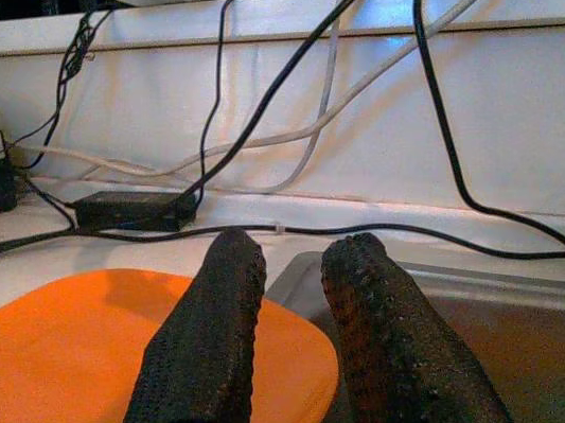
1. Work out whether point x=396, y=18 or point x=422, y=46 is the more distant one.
point x=396, y=18
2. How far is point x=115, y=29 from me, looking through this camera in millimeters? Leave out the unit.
464
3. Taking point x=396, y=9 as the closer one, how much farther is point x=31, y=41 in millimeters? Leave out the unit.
138
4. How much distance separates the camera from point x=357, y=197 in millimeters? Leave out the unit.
444
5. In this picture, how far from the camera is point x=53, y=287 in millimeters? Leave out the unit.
300
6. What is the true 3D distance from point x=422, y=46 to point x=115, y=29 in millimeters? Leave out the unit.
338
